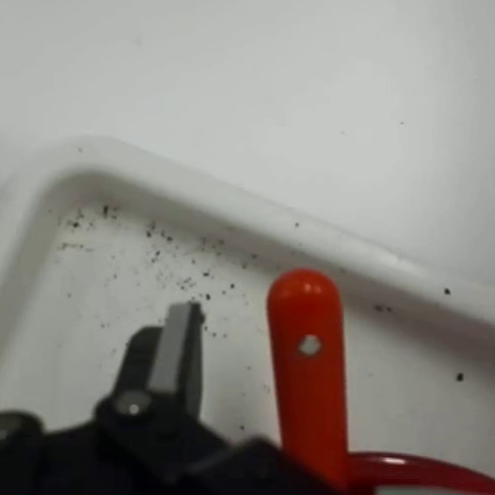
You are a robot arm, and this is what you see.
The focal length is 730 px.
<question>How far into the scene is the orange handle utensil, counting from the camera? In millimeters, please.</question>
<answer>161 millimeters</answer>
